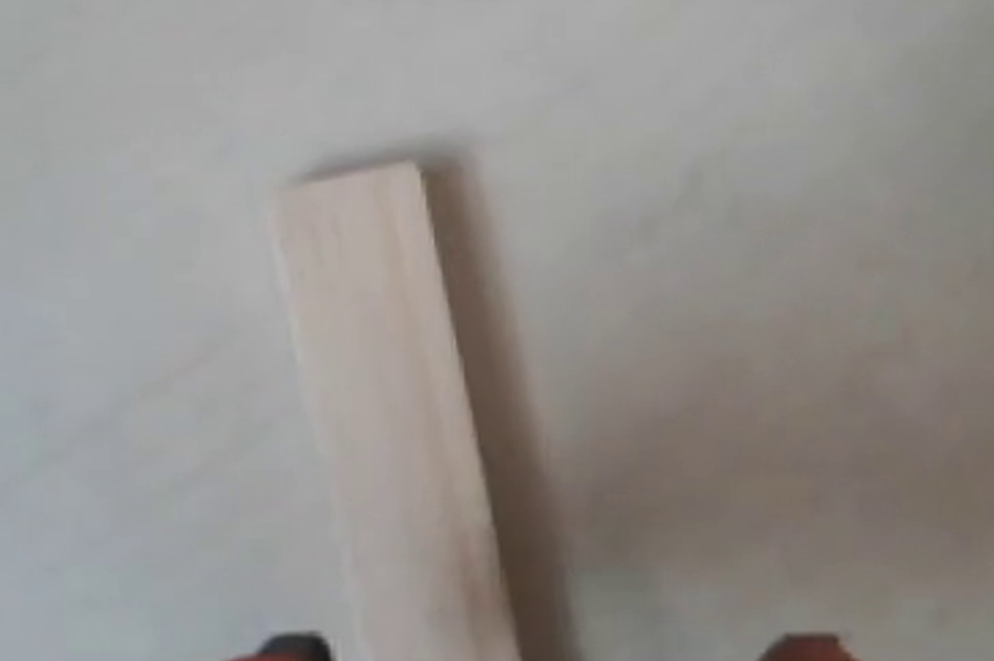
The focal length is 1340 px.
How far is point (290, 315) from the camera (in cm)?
15.2
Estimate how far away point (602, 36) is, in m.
0.154
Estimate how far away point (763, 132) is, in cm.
15.4
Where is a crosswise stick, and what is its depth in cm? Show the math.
Pixel: (372, 326)
Endpoints: (368, 655), (512, 624)
Size in the image = sqrt((512 - 368)^2 + (655 - 624)^2) = 147 px
Actual size: about 1.7 cm
Distance = focal length * actual size / size in the image = 1340 * 1.7 / 147 = 15.5 cm
